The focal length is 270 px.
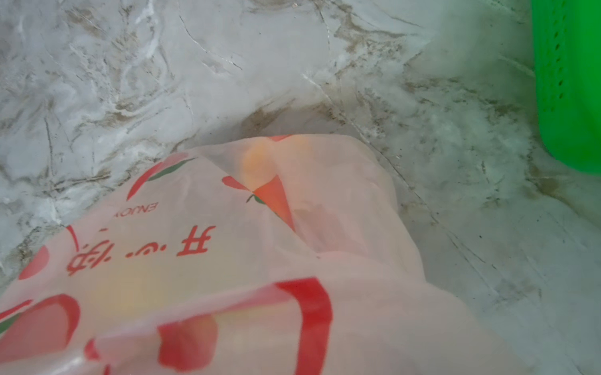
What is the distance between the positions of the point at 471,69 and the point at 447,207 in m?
0.106

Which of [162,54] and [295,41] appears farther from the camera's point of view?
[162,54]

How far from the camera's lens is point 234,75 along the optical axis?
263 mm

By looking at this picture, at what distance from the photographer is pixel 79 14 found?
12.53 inches

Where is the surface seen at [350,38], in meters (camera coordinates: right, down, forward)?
(0.045, -0.126, 0.241)

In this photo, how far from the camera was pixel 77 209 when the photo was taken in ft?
0.943

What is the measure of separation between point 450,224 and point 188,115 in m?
0.256

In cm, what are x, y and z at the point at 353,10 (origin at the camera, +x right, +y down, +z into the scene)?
(4.8, -15.2, 24.3)

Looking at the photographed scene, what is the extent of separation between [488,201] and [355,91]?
0.432 ft

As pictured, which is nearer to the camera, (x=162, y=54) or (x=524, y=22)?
(x=524, y=22)

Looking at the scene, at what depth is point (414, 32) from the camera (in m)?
0.230

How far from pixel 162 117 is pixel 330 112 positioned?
0.576 feet

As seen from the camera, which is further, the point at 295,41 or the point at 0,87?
the point at 0,87

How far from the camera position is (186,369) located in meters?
0.072

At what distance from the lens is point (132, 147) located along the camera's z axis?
280 millimetres

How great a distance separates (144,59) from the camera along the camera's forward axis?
11.40 inches

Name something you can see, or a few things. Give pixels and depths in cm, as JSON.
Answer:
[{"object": "green basket", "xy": [580, 91], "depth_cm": 12.5}]

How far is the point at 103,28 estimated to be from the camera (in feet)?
1.008
